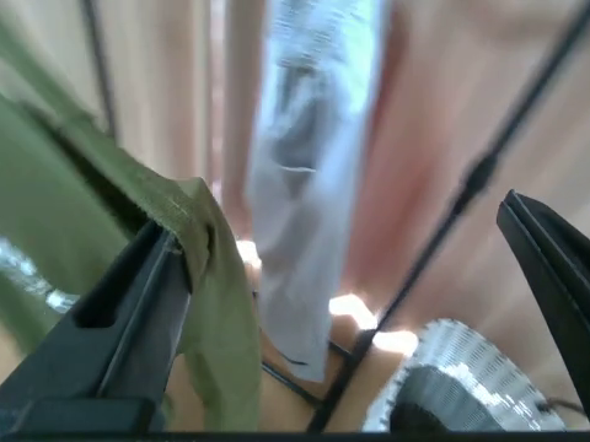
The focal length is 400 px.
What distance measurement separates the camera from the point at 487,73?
597 mm

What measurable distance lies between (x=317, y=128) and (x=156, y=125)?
72.8cm

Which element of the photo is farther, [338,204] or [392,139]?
[392,139]

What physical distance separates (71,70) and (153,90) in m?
0.275

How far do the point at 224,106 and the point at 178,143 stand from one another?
0.223 meters

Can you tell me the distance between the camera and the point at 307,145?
44.0cm

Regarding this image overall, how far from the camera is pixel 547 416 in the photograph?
2.214 feet

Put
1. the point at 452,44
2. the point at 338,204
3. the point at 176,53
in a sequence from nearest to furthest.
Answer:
1. the point at 338,204
2. the point at 452,44
3. the point at 176,53

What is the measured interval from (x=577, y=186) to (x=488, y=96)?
230mm

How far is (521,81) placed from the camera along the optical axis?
0.581 metres

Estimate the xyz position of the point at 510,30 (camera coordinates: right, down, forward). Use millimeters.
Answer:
(307, -272, 543)

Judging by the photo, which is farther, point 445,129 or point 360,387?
point 360,387

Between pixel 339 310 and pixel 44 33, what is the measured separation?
103.6cm

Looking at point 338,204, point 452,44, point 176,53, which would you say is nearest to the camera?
point 338,204

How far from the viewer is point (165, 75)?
893 millimetres

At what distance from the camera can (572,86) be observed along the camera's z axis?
0.555m

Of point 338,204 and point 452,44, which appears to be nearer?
point 338,204

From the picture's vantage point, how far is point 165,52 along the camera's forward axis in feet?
2.753

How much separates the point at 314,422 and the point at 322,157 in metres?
0.826

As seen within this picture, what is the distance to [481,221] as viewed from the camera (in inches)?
31.51

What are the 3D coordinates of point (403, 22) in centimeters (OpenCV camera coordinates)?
(17.0, -31.0, 61.1)

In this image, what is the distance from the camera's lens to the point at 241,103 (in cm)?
87.7

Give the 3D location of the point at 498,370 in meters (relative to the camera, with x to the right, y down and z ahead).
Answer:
(0.400, 0.294, 0.753)
